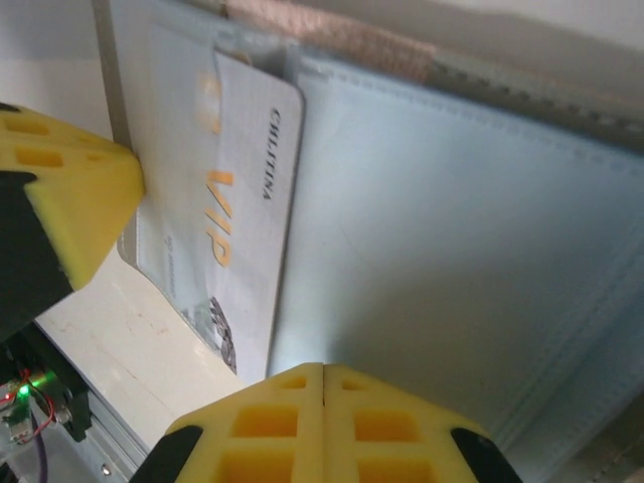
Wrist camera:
The real-world distance between point (366,224) and point (384,143) is approximately 17 millimetres.
The distance separating point (335,389) and point (83,91) is roughly 136 millimetres.
Point (335,389) appears at a camera distance of 76 millimetres.
